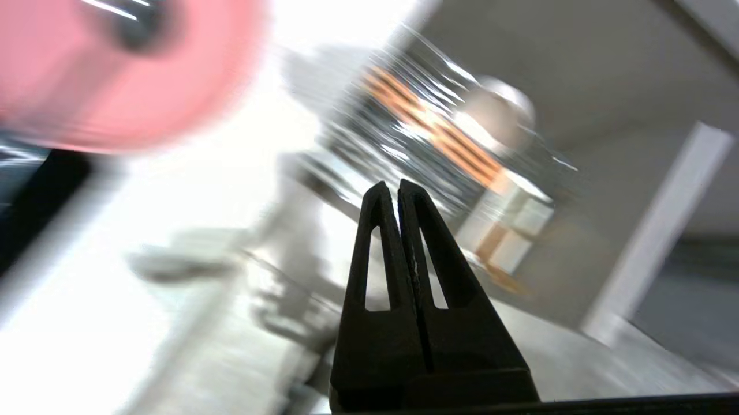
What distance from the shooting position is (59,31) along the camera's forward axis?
25.4cm

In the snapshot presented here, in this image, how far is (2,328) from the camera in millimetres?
249

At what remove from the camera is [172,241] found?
0.263m

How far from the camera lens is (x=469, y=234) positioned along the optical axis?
63.4 cm

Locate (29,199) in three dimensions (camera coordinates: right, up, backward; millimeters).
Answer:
(-232, 12, -251)

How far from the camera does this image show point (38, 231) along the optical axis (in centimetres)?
25.2

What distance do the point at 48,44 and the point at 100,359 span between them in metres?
0.222

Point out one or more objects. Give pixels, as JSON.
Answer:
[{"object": "chrome wire pull-out dish rack", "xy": [427, 133]}]

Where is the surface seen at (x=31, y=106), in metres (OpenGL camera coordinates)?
(-0.223, 0.073, -0.242)

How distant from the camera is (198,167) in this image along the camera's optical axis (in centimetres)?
26.6

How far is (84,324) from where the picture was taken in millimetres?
256

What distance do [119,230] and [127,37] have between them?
0.137 metres

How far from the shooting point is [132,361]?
0.259m

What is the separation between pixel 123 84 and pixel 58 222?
106 millimetres

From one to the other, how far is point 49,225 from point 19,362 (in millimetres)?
95
